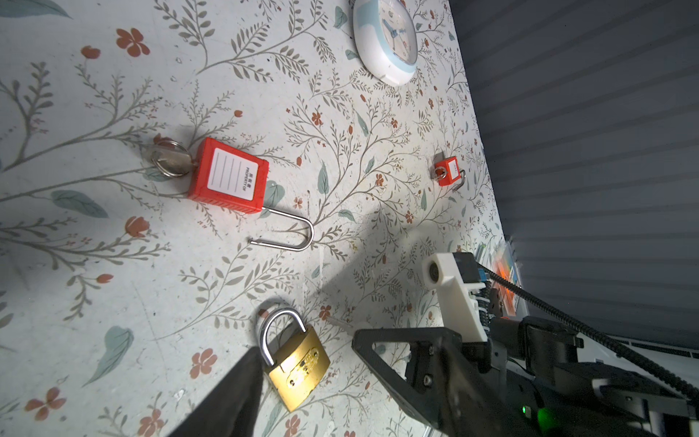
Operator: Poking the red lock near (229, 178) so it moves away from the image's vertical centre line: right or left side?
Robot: right
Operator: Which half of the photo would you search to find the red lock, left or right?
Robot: left
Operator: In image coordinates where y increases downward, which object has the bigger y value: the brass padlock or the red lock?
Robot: the brass padlock
